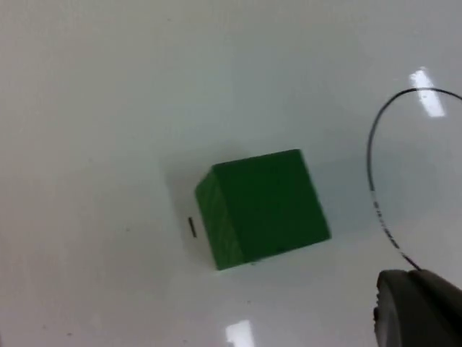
the green cube aperture needed: 64 mm
